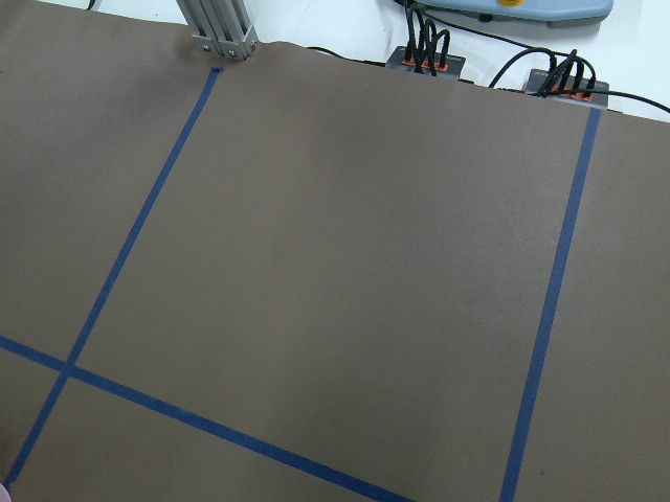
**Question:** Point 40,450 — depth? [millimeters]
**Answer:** approximately 424 mm

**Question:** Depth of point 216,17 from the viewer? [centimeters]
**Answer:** approximately 50.2 cm

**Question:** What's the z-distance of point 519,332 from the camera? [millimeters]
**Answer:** approximately 411 mm

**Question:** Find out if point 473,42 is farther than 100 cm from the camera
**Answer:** no

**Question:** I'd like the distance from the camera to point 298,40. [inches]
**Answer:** approximately 27.1 in

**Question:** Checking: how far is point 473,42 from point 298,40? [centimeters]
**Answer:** approximately 24.2 cm

